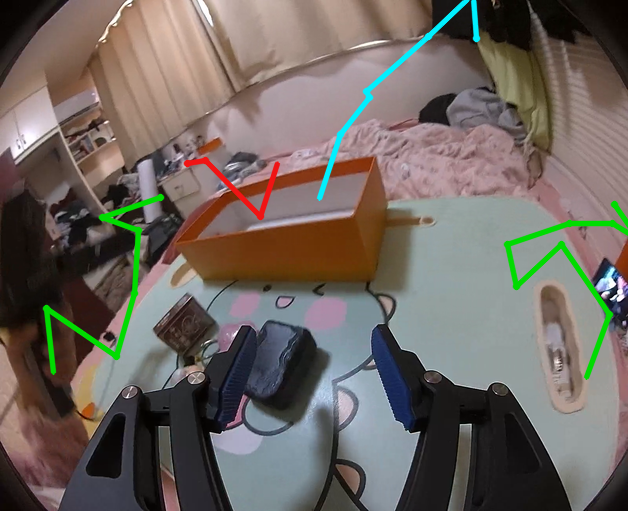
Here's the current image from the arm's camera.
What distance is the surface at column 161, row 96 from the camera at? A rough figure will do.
127 cm

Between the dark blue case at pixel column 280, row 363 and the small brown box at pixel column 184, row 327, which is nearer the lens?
the dark blue case

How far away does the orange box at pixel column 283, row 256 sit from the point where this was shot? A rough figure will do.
22 cm

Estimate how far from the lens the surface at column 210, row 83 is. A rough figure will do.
118 cm

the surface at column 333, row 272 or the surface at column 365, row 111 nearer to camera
the surface at column 333, row 272

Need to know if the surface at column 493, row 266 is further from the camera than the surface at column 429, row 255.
no

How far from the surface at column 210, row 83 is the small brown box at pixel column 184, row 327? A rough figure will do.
172 cm

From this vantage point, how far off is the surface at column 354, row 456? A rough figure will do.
11 cm

